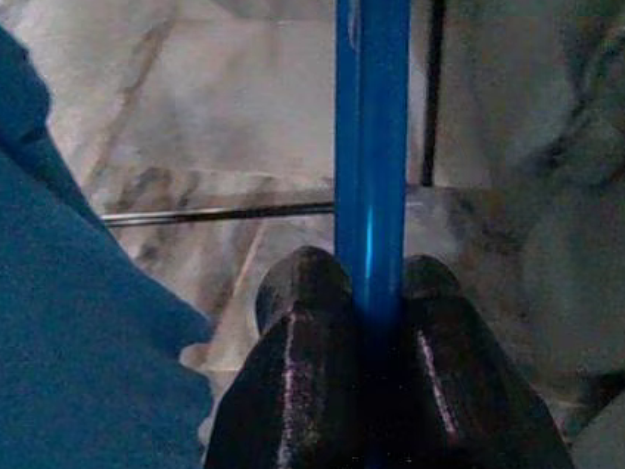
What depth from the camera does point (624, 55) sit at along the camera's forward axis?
0.398 meters

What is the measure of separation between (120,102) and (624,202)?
2.784 feet

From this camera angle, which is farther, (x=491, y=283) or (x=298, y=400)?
(x=491, y=283)

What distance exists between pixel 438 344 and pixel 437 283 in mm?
14

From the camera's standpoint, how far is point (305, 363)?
0.065 m

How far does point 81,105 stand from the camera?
3.478 feet

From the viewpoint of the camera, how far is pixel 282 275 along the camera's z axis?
8.4 cm

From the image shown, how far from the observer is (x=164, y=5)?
1.153 m

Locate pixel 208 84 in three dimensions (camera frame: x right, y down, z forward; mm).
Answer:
(-181, -260, 1066)

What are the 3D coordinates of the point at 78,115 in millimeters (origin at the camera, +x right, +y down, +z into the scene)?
(-403, -204, 1051)

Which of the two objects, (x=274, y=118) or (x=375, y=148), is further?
(x=274, y=118)

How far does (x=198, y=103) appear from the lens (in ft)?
3.444

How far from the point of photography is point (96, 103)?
3.482 feet

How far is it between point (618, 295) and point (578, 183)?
0.107 m

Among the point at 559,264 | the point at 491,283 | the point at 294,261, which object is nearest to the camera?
the point at 294,261

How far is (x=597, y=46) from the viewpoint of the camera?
17.43 inches

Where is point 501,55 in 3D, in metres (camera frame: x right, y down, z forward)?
(0.171, -0.161, 0.551)

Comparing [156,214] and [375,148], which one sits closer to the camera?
[375,148]

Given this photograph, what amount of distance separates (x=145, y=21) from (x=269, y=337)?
3.879 feet

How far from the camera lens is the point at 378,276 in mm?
79

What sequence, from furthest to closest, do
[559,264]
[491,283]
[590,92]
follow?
[491,283] → [559,264] → [590,92]

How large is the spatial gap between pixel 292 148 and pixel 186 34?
1.121 ft

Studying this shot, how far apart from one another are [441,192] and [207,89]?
1.508 feet
